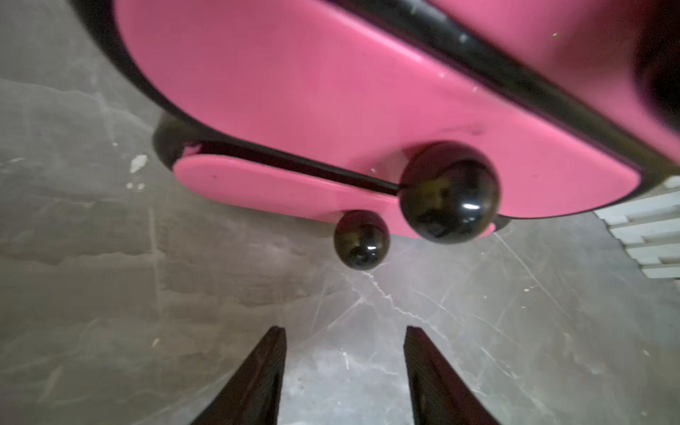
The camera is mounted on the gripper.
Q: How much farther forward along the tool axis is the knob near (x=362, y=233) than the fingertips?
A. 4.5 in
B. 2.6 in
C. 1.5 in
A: C.
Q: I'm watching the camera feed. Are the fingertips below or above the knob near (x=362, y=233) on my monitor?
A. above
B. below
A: B.
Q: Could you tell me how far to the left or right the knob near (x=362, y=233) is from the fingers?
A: right: 0.4 in
